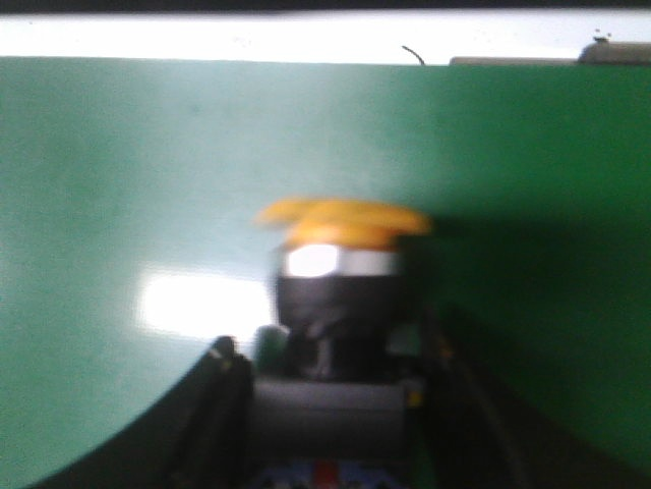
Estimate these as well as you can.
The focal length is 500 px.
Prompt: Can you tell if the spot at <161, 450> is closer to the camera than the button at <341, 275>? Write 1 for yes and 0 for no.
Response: 1

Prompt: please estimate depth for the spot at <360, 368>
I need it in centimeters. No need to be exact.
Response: Somewhere near 10 centimeters.

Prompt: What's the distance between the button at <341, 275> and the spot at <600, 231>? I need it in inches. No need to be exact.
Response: roughly 3 inches

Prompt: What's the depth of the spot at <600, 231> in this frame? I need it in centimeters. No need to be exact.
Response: It's roughly 12 centimeters from the lens.

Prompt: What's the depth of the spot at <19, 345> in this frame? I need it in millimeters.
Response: I'd say 141 millimeters.

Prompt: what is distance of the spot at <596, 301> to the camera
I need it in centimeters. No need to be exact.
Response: I'd say 12 centimeters.

